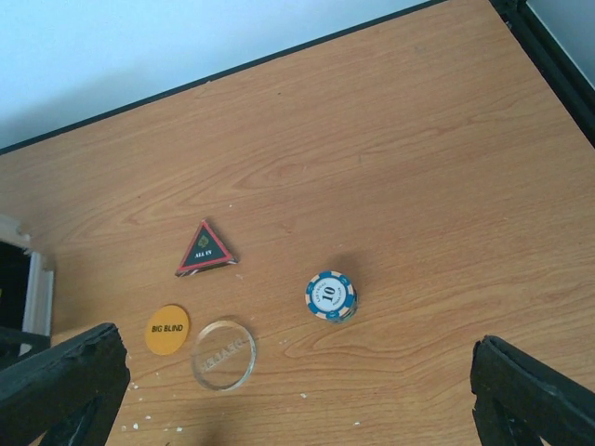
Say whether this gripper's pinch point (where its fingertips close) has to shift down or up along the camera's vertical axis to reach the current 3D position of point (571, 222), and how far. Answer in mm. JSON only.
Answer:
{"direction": "up", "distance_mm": 32}

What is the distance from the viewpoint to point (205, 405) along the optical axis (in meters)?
0.322

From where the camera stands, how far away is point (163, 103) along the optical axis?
52.4 cm

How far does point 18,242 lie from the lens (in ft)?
1.342

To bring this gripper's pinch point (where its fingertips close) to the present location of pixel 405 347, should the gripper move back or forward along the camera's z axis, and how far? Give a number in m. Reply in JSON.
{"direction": "forward", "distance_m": 0.205}

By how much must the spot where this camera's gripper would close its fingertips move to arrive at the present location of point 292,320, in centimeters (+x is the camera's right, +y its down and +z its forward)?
(-0.6, 5.9, 24.1)

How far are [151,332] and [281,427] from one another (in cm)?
16.1

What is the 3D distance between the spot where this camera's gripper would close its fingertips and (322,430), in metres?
0.238

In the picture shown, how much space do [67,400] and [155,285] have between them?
0.337m

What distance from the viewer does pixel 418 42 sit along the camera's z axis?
44.7 cm

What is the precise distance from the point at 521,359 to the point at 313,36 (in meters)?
0.532

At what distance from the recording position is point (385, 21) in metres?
0.488

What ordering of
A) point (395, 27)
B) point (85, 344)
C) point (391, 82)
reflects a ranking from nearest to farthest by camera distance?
1. point (85, 344)
2. point (391, 82)
3. point (395, 27)

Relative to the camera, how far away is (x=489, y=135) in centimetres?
36.6

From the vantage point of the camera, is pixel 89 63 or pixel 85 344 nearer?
pixel 85 344

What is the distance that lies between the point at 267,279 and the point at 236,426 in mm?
131

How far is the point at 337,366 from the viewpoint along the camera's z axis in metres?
0.308

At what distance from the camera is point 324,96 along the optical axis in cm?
44.8

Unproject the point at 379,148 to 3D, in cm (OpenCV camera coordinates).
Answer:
(9.0, -7.9, 39.4)

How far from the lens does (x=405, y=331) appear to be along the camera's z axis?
30.7 cm

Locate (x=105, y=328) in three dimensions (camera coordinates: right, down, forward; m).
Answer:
(-0.046, 0.025, 0.086)

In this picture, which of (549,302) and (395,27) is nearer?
(549,302)

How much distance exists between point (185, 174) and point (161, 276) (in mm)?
132

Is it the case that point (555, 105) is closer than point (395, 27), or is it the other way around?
point (555, 105)

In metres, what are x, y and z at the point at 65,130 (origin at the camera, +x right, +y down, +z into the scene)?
(-0.371, -0.145, 0.576)

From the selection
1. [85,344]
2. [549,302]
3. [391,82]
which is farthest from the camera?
[391,82]

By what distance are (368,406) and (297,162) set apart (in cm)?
25.6
